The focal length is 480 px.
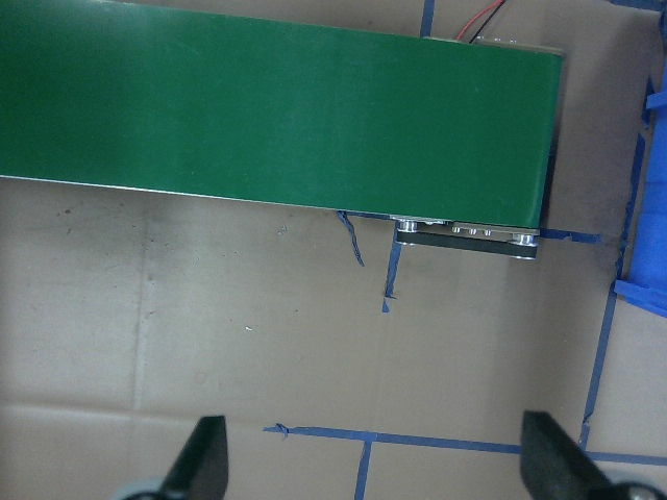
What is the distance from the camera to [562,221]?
0.50 metres

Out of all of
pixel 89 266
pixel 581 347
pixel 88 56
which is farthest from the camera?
pixel 581 347

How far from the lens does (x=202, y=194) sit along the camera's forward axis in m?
0.41

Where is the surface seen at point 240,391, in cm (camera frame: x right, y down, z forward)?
(-10.0, 14.9, 51.0)

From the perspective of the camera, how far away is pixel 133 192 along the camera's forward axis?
0.48 metres

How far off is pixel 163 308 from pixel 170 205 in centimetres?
10.6

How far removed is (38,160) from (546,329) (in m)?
0.51

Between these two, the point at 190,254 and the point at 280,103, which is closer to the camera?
the point at 280,103

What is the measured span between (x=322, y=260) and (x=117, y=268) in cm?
20.7

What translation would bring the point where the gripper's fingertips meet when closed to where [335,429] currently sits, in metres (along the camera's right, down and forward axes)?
(-0.012, 0.135, 0.360)

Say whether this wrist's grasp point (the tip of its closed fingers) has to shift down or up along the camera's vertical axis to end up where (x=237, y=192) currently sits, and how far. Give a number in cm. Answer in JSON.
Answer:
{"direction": "up", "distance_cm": 10.7}

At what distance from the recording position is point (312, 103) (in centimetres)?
41.2

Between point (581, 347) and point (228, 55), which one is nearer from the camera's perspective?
point (228, 55)

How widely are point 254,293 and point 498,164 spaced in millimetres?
266

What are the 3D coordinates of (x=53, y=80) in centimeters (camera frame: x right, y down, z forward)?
(-23.5, -14.2, 40.3)

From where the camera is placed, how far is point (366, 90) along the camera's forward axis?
41.2cm

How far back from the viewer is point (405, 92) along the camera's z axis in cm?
41.4

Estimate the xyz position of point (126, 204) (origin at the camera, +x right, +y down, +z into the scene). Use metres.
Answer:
(-0.208, -0.045, 0.482)

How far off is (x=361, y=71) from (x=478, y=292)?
254mm

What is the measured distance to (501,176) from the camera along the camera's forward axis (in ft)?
1.39

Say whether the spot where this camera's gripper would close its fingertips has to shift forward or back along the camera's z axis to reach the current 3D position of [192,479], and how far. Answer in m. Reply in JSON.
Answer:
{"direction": "back", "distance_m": 0.048}

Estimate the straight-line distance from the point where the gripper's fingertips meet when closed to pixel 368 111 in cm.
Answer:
31.0

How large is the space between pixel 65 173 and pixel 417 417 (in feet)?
1.36

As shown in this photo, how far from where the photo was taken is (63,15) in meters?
0.40

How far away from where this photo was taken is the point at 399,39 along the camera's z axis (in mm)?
407

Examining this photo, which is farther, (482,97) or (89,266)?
(89,266)

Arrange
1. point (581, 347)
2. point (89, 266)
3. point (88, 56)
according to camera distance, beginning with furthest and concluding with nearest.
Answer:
point (581, 347)
point (89, 266)
point (88, 56)
